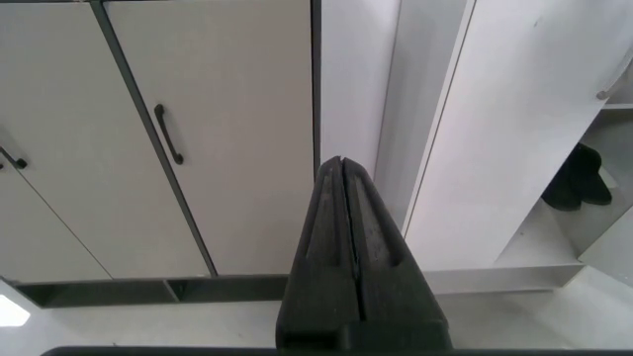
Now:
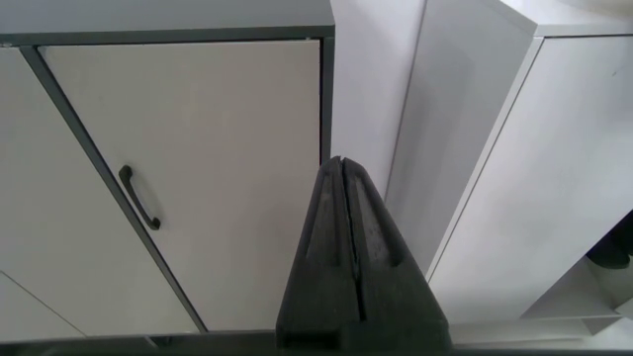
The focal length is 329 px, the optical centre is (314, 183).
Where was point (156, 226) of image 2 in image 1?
[180, 161]
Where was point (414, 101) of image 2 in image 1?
[397, 67]
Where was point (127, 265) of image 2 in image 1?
[153, 202]
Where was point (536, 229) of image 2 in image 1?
[496, 169]
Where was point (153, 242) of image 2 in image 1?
[175, 176]
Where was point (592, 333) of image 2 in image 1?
[562, 284]
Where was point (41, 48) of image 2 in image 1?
[105, 3]
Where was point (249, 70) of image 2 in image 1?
[259, 20]
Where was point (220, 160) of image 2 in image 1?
[234, 98]
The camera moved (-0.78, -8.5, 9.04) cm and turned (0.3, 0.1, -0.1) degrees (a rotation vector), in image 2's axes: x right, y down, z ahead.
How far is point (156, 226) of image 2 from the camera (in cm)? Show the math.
Match in image 1: (180, 161)
Lens distortion: small
With the camera's turn undone = (180, 161) rotated by (-0.3, -0.1, 0.1) degrees = (179, 162)
Shift in y = 162 - 226 = -64 px
Pixels from centre = 162 - 183 = -21 px
Depth = (focal length · move down - pixels from centre · move ahead) / shift = (329 · (-8.5) - (-21) · 9.04) / (-64) = (-2796.5 - (-189.84)) / (-64) = -2606.66 / (-64) = 40.7 cm
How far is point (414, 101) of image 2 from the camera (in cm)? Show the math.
Match in image 1: (397, 67)
Lens distortion: small
With the camera's turn undone = (397, 67) rotated by (-0.3, -0.1, 0.1) degrees = (396, 69)
Shift in y = 69 - 101 = -32 px
Pixels from centre = 69 - 183 = -114 px
Depth = (focal length · move down - pixels from centre · move ahead) / shift = (329 · (-8.5) - (-114) · 9.04) / (-32) = (-2796.5 - (-1030.56)) / (-32) = -1765.94 / (-32) = 55.2 cm
